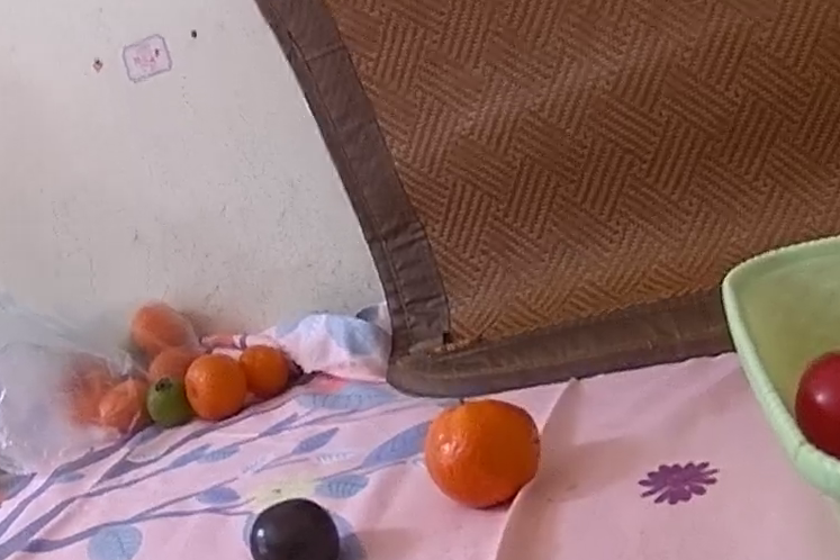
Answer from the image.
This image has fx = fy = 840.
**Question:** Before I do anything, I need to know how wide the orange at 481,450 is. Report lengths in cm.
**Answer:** about 3.8 cm

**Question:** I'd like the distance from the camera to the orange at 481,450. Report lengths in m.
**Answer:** about 0.270 m

